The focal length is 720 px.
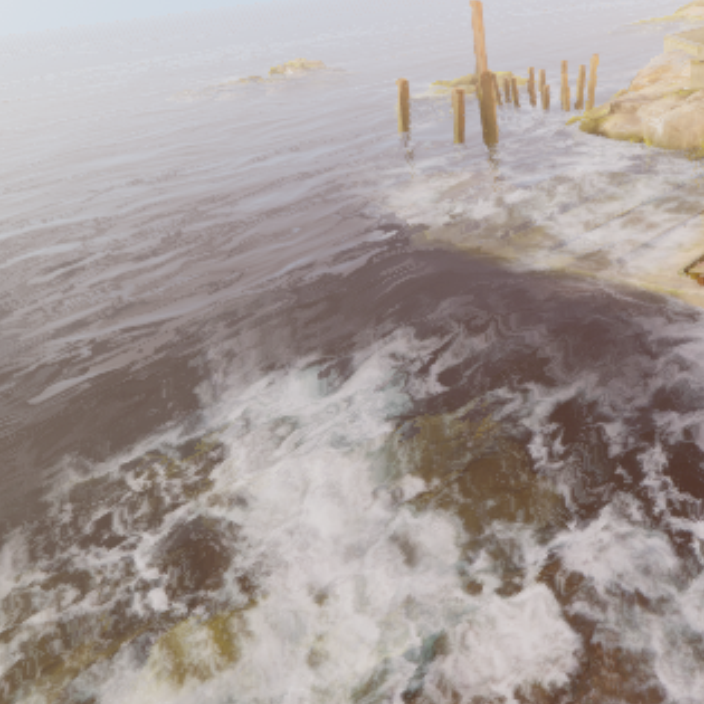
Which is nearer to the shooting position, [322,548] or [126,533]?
[322,548]

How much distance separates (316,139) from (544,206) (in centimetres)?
1974

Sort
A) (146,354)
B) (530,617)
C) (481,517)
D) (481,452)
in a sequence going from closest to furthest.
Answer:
(530,617), (481,517), (481,452), (146,354)

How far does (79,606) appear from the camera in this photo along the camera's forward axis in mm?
9756

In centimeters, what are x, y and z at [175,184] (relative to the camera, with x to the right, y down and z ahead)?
(-745, -744, 3139)

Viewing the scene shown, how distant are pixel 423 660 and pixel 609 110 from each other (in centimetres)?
2251

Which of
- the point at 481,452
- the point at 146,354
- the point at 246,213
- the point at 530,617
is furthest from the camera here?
the point at 246,213

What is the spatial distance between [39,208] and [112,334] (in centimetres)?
1580

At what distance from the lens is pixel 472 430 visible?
1165 cm

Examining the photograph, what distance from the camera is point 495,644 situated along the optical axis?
7.70m

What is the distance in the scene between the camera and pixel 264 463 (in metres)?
11.6

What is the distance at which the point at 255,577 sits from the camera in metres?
9.46

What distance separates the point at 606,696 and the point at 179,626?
15.7 feet

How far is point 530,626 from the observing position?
25.6ft

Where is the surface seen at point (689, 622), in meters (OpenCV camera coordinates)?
(3.56, 2.77, 7.56)

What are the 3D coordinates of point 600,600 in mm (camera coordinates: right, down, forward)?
(2741, 2637, 7956)

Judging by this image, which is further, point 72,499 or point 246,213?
point 246,213

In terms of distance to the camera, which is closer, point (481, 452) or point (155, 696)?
point (155, 696)

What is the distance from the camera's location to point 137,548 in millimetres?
10554

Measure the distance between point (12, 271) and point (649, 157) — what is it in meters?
20.7

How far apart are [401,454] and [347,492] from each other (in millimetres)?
1336

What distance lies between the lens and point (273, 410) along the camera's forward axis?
13287 mm

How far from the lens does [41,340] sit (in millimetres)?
18416
